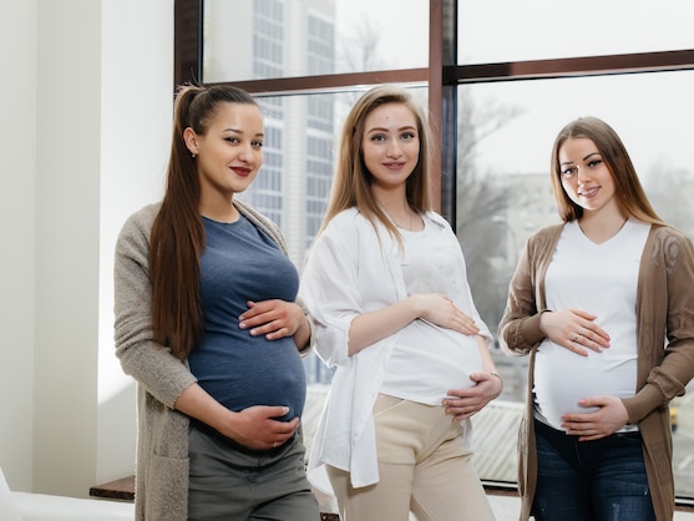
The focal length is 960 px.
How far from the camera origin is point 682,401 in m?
2.95

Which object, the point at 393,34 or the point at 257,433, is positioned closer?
the point at 257,433

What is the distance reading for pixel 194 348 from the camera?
1870 mm

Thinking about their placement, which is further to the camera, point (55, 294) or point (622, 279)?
point (55, 294)

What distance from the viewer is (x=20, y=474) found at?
10.7ft

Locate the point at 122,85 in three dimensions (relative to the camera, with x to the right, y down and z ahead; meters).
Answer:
(-0.78, -0.61, 3.31)

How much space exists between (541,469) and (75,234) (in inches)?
71.2

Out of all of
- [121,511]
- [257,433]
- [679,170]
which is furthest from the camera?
[679,170]

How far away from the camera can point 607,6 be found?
307 centimetres

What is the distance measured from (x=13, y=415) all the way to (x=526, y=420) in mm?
1824

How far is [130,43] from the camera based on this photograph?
132 inches

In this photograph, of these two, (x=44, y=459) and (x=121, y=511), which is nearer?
(x=121, y=511)

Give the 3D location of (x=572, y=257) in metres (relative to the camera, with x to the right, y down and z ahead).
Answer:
(0.52, -0.01, 2.21)

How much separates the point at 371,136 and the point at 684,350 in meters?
0.84

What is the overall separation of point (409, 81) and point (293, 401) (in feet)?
5.43

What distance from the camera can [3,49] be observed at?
3.12 meters

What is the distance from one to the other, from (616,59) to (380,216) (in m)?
1.29

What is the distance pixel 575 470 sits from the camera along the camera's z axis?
7.01ft

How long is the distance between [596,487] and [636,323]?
37 centimetres

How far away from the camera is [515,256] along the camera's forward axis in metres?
3.18

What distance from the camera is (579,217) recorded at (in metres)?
2.29

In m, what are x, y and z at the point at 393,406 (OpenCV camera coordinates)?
(0.10, 0.31, 2.03)

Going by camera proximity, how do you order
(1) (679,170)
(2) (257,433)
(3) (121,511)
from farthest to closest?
(1) (679,170)
(3) (121,511)
(2) (257,433)
